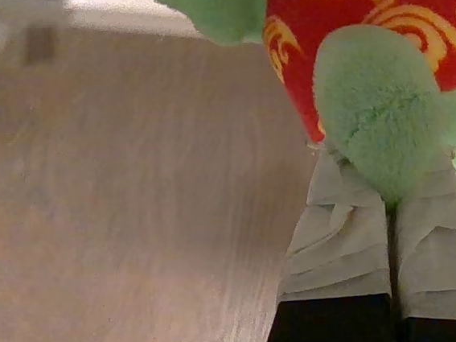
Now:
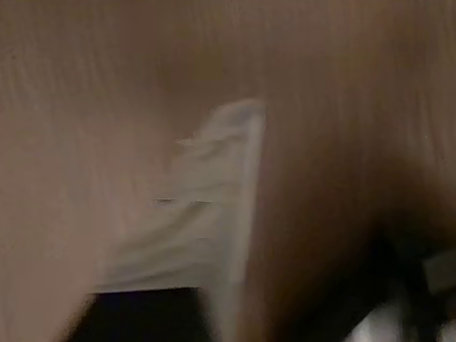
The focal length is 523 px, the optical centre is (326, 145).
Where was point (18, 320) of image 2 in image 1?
out of view
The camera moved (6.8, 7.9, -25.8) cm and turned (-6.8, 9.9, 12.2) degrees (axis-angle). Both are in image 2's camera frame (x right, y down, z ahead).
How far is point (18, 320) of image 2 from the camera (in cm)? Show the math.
Same point in image 1: out of view, so can't triangulate
Depth ≈ 72.9 cm
